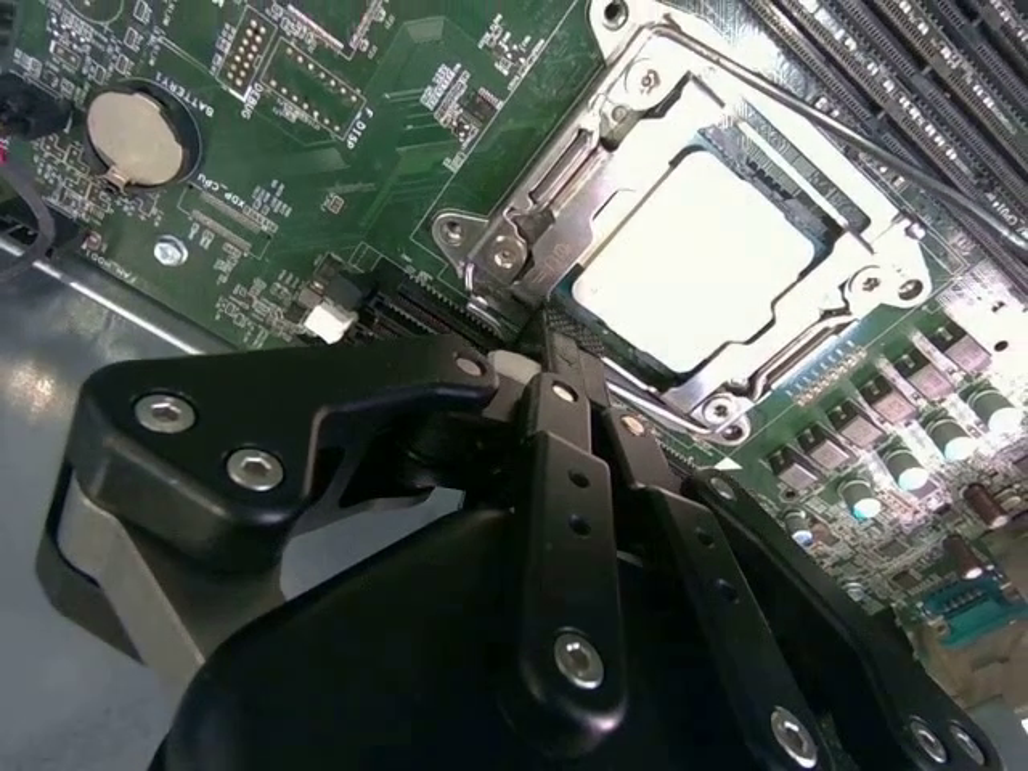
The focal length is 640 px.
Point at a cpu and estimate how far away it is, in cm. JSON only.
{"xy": [691, 265], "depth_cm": 14.4}
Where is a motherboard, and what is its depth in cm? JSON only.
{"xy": [354, 143], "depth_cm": 14.1}
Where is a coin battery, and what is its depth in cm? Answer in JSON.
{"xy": [137, 134], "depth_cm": 13.6}
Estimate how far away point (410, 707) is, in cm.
6.0
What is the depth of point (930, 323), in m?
0.158
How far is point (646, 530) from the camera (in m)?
0.099
